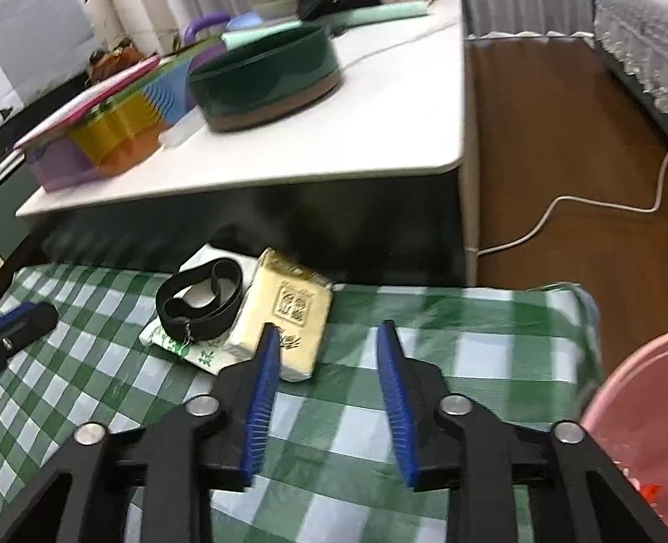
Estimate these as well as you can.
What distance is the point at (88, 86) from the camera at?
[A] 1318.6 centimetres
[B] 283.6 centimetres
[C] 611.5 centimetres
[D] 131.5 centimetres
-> [D] 131.5 centimetres
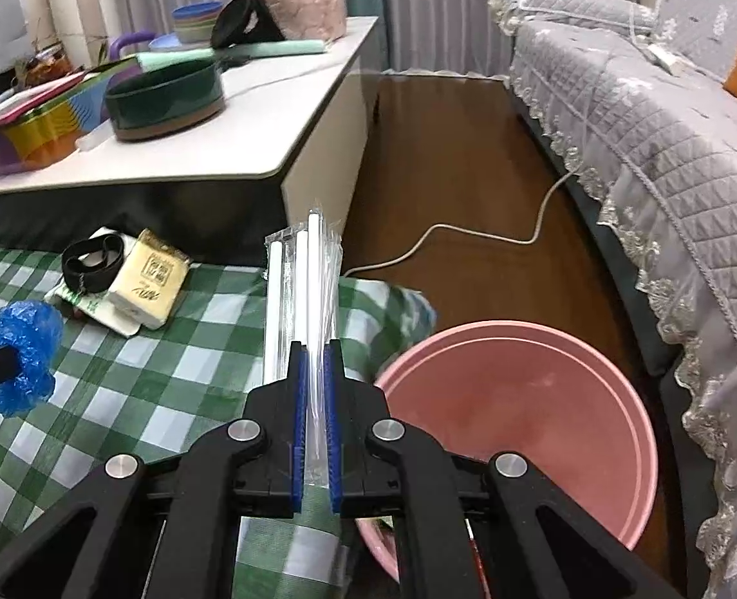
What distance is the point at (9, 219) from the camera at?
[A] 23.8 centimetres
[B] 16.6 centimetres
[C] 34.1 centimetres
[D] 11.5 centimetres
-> [C] 34.1 centimetres
